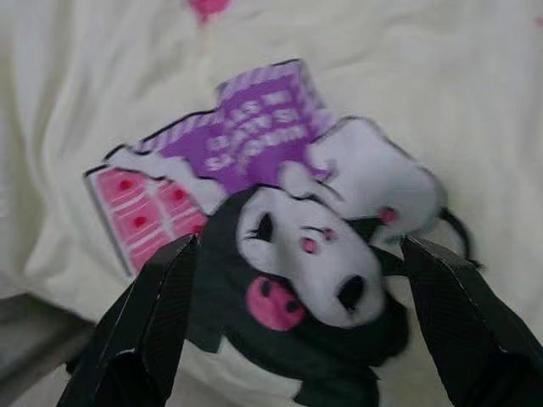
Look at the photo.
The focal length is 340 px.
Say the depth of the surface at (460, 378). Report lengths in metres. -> That's 0.076m.
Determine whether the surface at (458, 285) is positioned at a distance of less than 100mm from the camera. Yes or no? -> Yes
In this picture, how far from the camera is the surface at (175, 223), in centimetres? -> 18.3cm from the camera.
